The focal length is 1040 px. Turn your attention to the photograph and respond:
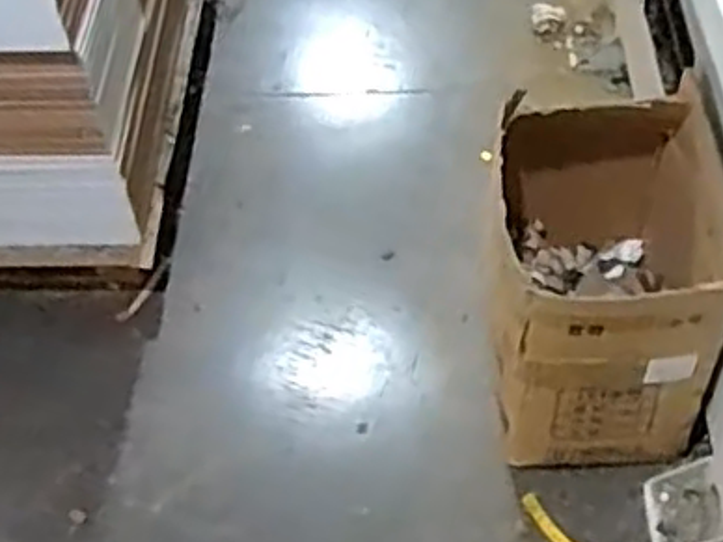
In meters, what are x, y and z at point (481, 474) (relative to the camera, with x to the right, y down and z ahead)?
(0.228, 0.384, 1.957)

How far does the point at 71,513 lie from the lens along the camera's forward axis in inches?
74.82

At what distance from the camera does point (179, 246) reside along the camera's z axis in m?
2.344

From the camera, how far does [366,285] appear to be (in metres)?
2.271

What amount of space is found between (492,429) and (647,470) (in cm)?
30.0

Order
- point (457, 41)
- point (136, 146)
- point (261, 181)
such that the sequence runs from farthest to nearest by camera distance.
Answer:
point (457, 41), point (261, 181), point (136, 146)

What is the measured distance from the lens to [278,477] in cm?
198.0

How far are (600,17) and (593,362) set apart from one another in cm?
140.0

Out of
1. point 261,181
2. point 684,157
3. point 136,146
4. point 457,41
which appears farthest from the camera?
point 457,41

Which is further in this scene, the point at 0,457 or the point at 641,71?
the point at 641,71

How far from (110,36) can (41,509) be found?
34.91 inches

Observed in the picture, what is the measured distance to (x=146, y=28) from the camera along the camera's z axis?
2.262 metres

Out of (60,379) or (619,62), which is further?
(619,62)

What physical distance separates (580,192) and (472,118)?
754mm

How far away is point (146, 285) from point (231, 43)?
897mm

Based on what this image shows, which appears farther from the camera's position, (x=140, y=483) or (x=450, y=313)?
(x=450, y=313)

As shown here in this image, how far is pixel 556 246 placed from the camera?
2.142m

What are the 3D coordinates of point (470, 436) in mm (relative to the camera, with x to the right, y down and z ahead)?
(213, 324, 2020)

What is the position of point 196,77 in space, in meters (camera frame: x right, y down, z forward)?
(-0.429, -0.504, 2.729)

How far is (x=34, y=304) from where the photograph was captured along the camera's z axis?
2245mm

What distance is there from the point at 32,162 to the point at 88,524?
73.3 centimetres

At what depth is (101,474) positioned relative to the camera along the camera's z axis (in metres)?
1.973

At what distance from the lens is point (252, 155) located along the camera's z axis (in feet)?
8.056
